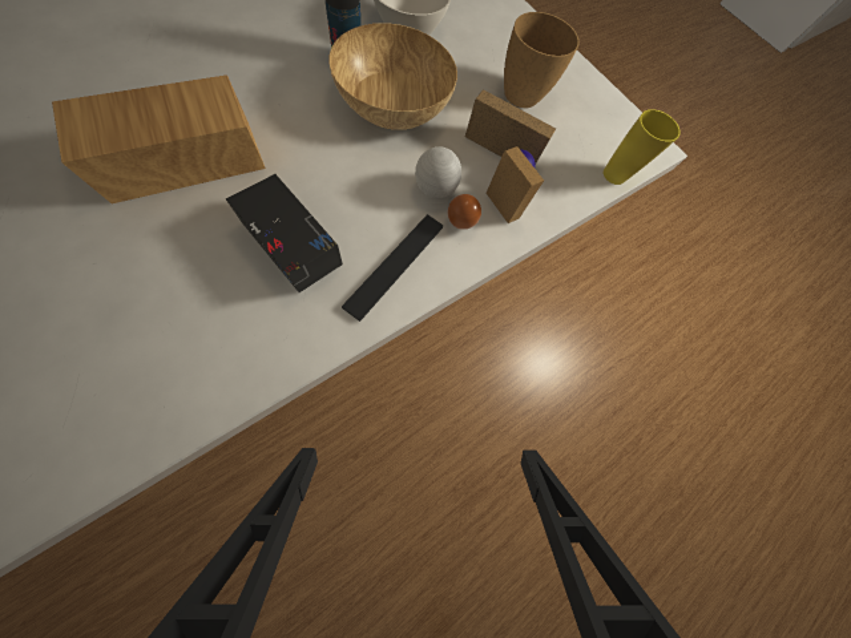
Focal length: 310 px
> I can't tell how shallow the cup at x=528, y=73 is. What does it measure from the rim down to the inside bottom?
0.080 meters.
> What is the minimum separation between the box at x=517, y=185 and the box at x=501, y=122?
0.054 meters.
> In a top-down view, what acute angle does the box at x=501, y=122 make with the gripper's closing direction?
29 degrees.
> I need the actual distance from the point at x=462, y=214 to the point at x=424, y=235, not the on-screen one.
0.050 meters.
